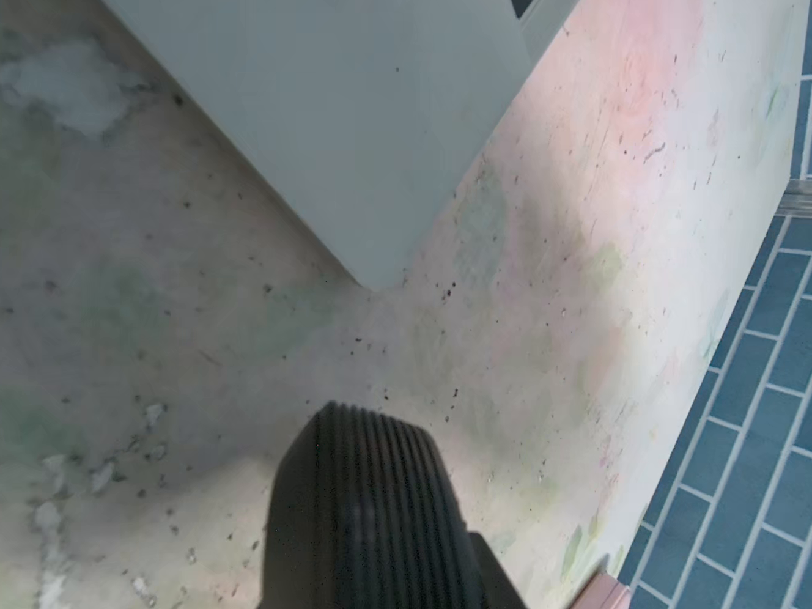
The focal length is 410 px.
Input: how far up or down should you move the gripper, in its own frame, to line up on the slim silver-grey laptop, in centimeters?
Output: up by 9.7
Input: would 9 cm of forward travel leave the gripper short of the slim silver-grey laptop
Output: No.
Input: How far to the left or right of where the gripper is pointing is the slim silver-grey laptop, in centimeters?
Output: left by 0.7
